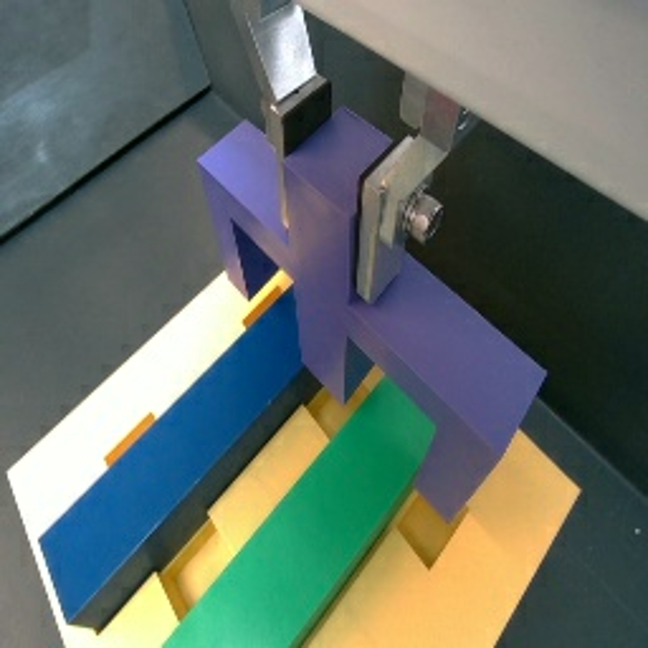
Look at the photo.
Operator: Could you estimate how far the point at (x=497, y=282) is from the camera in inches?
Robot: 11
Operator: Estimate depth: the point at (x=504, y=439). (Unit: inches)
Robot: 5
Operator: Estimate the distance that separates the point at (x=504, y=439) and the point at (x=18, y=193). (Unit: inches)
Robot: 18
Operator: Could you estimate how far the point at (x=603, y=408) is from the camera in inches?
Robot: 10
